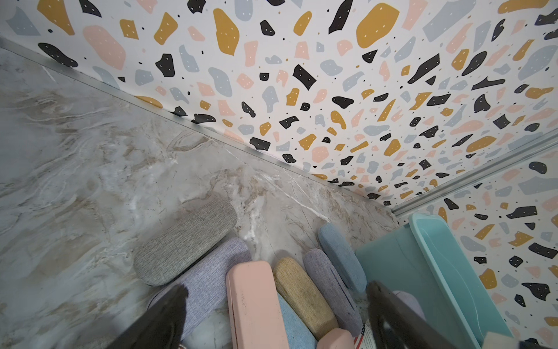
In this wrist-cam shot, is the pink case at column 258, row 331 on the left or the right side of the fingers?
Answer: left
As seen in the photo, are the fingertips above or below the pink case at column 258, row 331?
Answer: above
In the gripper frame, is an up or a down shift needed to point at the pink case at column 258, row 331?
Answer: down
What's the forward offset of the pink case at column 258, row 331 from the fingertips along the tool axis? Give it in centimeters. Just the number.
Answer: 8.1
